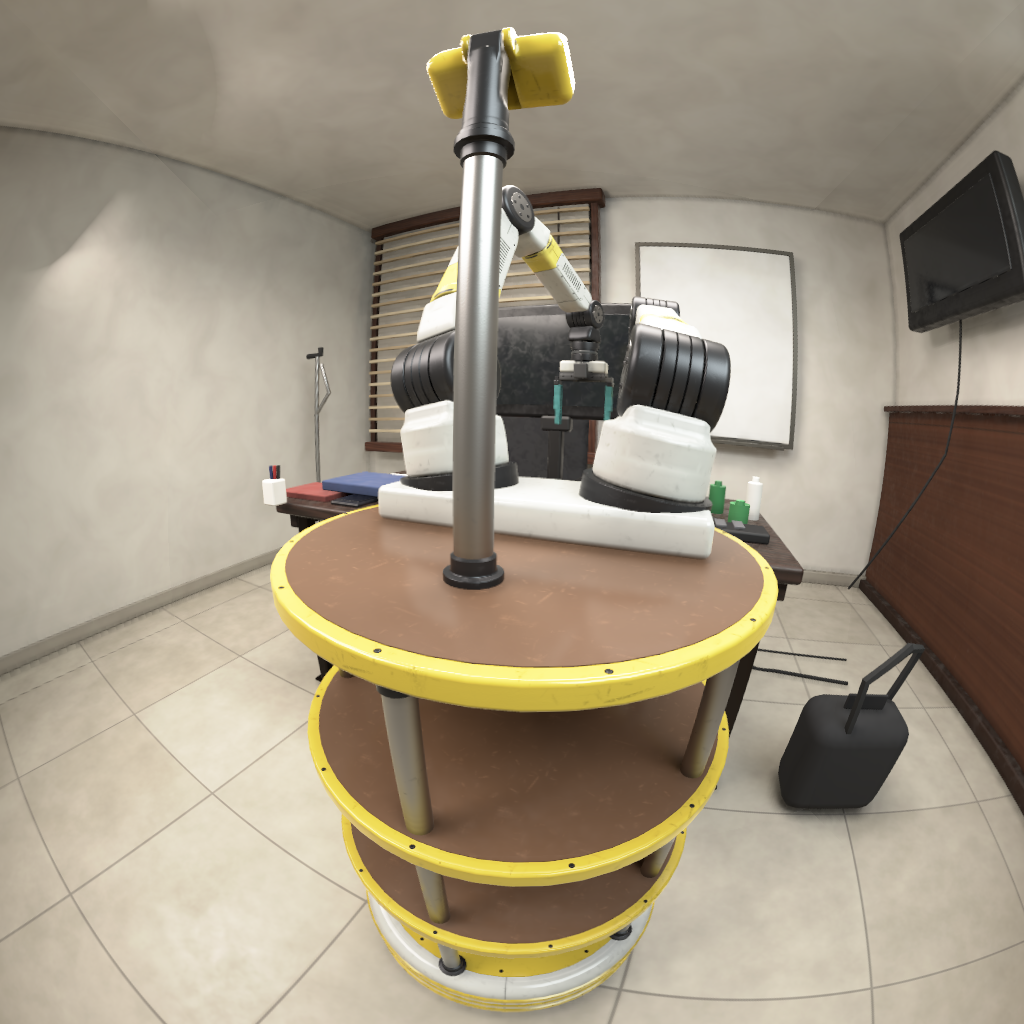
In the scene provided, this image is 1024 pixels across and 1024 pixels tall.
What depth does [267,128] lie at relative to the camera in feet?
4.749

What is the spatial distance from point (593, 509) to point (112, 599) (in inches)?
102.63

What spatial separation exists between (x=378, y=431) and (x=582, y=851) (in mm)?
3482

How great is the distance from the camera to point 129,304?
152.3cm

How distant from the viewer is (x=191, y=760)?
1001mm

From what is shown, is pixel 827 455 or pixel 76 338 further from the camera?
pixel 827 455

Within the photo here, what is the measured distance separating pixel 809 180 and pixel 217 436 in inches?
159.87

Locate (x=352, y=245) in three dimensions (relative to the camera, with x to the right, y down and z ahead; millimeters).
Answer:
(-1350, -2255, 3063)

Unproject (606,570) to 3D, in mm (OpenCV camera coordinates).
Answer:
(92, 57, 416)

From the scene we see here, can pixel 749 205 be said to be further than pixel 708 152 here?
Yes

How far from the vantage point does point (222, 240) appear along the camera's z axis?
196.1cm

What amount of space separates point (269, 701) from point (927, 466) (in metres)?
3.454

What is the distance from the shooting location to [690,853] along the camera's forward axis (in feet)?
2.726

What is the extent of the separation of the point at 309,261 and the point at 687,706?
3.533 metres

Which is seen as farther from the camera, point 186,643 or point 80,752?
point 186,643

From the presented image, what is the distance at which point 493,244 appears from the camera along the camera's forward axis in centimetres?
31.4

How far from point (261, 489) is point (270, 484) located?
1700mm

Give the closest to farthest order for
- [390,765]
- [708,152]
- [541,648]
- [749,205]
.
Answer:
[541,648] → [390,765] → [708,152] → [749,205]

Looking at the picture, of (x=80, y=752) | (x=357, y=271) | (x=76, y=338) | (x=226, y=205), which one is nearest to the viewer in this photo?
(x=80, y=752)

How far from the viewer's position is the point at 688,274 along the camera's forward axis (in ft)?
8.039

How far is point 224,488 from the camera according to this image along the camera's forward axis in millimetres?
2385

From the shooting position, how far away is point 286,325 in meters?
2.647

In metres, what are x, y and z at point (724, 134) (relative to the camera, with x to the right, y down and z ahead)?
(1.146, -2.037, 1.537)
